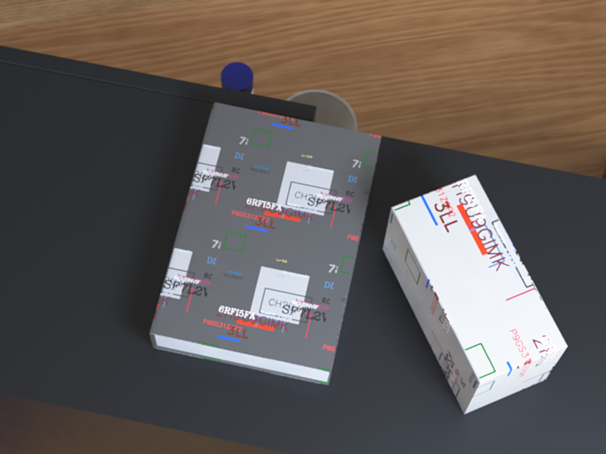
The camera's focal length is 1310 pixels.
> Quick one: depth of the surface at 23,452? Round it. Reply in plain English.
That's 106 cm.
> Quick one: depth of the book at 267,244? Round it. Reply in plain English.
That's 91 cm.
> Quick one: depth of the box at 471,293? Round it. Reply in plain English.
That's 85 cm.
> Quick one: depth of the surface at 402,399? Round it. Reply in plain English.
That's 90 cm.
